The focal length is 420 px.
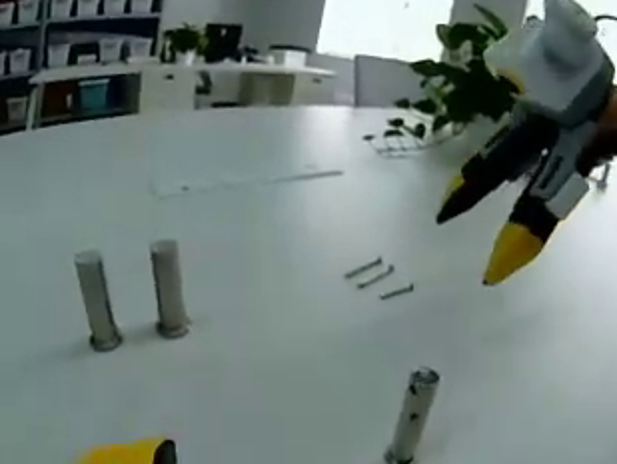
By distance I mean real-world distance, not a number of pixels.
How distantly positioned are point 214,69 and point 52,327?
3014 millimetres

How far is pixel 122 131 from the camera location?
33.13 inches

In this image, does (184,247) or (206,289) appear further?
(184,247)

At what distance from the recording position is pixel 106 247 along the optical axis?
0.390m

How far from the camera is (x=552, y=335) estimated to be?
0.309m

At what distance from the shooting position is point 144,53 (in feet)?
14.727

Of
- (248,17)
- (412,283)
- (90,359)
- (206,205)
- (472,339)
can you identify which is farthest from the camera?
(248,17)

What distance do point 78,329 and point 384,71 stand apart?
1683mm

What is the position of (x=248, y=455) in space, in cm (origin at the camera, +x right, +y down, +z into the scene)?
(-3.7, 11.5, 20.1)

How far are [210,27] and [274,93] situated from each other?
896mm

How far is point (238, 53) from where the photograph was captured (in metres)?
3.567

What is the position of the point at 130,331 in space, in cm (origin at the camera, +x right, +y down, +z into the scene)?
(-13.3, 6.8, 28.4)

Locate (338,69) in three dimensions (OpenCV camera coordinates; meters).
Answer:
(0.237, -1.608, 3.973)

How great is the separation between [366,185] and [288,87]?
9.447 ft

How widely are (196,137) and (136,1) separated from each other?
4.621 m

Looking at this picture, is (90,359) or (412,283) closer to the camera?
(90,359)

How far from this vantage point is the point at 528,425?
21.9 cm

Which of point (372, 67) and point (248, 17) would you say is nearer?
point (372, 67)

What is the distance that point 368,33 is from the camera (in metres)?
3.648

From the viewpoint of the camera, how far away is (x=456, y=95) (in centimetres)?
84.5

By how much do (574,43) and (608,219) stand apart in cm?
59.9

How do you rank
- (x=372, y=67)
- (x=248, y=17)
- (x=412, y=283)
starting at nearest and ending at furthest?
(x=412, y=283) < (x=372, y=67) < (x=248, y=17)

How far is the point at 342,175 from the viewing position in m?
0.658
